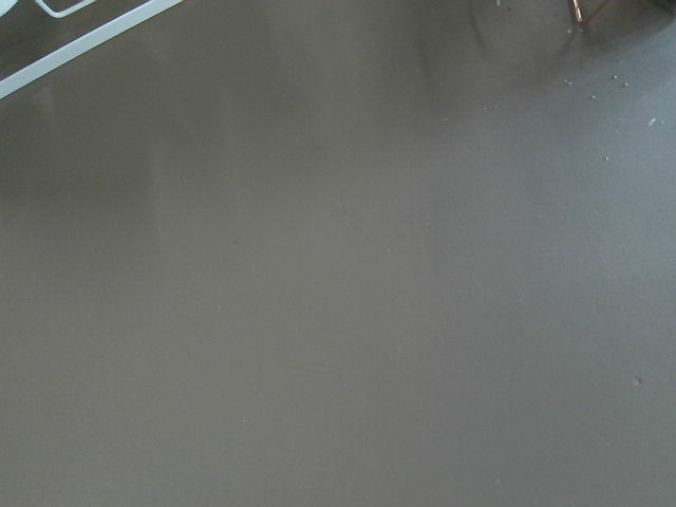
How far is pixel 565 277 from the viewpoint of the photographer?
1.172ft

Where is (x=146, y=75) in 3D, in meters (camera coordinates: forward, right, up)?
(0.354, -0.139, 0.131)

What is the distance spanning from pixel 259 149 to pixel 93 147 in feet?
0.381

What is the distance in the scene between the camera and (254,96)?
35.7 cm

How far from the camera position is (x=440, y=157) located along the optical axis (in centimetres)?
36.1

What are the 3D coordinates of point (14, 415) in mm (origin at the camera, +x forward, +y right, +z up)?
(322, -214, -105)

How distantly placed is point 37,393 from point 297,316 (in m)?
0.179

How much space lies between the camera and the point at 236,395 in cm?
33.0

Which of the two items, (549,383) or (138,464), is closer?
(138,464)

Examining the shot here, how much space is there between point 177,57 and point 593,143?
12.40 inches

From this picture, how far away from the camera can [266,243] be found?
34.3 centimetres

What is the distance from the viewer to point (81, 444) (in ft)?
1.057

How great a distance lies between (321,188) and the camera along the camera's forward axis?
0.351 meters

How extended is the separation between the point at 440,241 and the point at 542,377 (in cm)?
12.0

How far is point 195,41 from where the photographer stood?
359 mm

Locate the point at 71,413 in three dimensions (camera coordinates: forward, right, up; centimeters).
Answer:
(32.4, -17.7, -10.4)

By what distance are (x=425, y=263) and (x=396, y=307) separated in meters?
0.038

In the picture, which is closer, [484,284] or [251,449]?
[251,449]

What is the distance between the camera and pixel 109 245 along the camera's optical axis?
0.338m

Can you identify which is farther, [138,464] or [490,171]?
[490,171]

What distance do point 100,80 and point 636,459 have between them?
0.467 m
